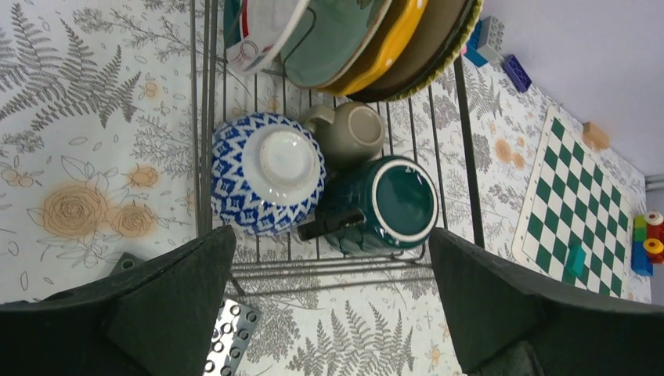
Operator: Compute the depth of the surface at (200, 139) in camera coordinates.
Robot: 31.7 cm
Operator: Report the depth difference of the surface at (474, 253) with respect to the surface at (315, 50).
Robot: -19.0 cm
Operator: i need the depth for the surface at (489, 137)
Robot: 53.3 cm
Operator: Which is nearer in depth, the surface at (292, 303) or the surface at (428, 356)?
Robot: the surface at (292, 303)
